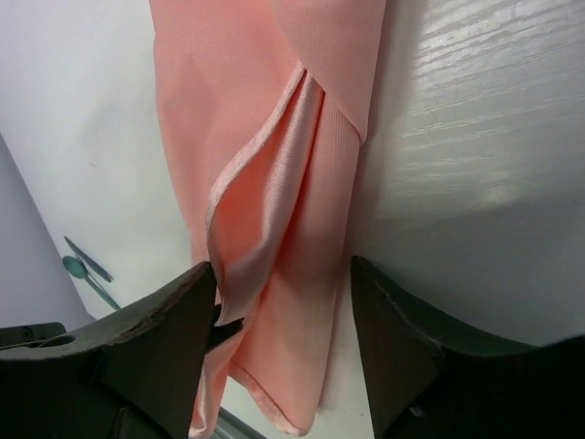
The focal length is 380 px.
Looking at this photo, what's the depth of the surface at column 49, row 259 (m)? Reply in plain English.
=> The surface at column 49, row 259 lies at roughly 0.721 metres from the camera.
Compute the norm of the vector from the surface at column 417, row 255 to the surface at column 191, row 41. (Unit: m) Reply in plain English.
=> The actual distance between the surface at column 417, row 255 and the surface at column 191, row 41 is close to 0.114 metres.
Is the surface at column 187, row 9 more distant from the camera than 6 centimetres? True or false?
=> True.
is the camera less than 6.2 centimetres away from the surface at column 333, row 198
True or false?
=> False.
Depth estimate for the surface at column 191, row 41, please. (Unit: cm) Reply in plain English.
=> The z-distance from the camera to the surface at column 191, row 41 is 14.5 centimetres.
